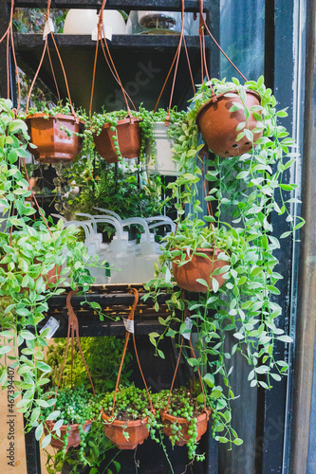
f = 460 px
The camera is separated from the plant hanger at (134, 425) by 1.20 meters.
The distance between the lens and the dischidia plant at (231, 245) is 1.11 meters.
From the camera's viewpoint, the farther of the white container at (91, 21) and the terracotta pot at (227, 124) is the white container.
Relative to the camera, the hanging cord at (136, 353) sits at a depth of 1.22 meters.
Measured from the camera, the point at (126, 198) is 1.70 meters away.
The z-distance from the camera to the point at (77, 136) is 1.20 meters.
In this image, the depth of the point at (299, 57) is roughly 1.26 meters.
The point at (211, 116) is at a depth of 1.10 meters.
